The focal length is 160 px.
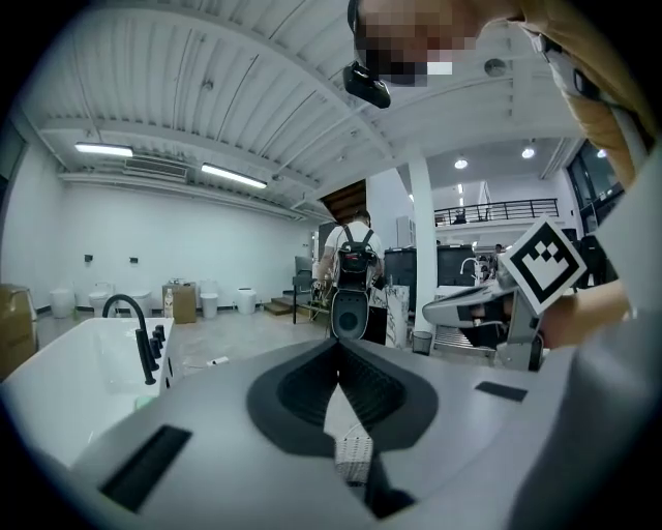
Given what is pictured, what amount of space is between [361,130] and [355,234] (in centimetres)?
162.6

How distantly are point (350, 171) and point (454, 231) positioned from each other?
6.11 metres

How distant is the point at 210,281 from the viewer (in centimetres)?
273.2

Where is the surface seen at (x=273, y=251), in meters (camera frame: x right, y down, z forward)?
(-1.655, -0.358, 4.047)

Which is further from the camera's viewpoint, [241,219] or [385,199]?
[241,219]

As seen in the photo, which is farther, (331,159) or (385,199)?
(385,199)

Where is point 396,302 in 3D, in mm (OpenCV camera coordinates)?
(624, 391, 1503)

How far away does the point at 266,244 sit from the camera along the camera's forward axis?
389.8 cm

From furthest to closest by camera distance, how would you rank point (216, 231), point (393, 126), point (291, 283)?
1. point (291, 283)
2. point (216, 231)
3. point (393, 126)

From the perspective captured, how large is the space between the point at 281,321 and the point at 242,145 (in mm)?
3089

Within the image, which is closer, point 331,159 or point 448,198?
point 331,159

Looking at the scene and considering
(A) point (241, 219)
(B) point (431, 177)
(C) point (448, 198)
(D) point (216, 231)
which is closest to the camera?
(D) point (216, 231)

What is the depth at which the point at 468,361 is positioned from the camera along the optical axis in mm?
1242

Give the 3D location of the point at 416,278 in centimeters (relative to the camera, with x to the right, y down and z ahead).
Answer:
(115.6, 20.9, 208.0)

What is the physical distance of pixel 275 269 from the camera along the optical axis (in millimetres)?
4092

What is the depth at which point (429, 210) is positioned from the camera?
5.559ft

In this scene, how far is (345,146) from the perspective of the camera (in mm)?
2076

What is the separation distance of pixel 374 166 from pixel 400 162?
0.41 metres

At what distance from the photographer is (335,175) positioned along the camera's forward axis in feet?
8.86

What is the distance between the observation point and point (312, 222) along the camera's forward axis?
5065 mm

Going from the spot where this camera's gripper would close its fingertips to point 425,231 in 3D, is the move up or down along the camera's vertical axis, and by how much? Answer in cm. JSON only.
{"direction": "up", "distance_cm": 45.4}

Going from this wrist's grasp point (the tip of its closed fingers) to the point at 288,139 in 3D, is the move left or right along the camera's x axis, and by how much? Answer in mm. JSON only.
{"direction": "left", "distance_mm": 696}

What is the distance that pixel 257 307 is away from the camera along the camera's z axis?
3566 mm

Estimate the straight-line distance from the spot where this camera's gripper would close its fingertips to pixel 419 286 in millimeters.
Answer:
1954

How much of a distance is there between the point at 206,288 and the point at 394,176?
4954mm

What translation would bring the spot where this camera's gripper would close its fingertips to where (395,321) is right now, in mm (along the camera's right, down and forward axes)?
(610, 531, 1379)

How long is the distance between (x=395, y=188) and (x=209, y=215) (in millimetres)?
4340
